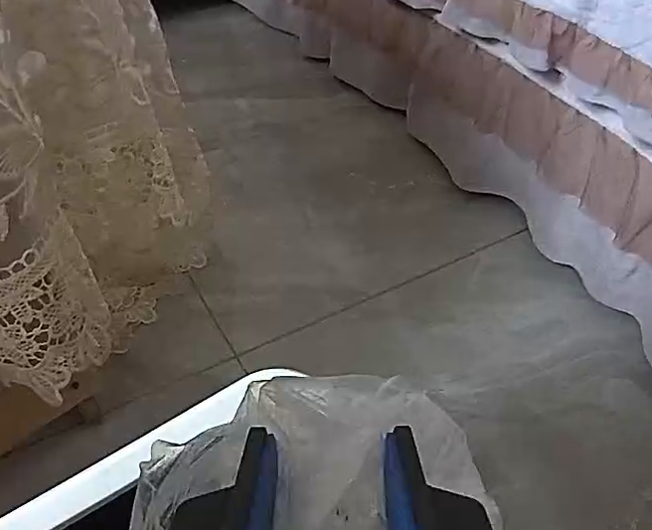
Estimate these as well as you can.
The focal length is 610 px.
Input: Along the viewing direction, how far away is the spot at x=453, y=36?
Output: Around 77.3 cm
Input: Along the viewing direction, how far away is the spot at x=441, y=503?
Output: Around 9.2 cm
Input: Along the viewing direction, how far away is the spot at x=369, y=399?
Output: Around 12.9 cm
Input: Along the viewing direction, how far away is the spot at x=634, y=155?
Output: Around 58.0 cm
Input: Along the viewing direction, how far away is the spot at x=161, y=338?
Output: Around 68.8 cm
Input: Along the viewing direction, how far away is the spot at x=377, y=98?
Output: Around 101.9 cm
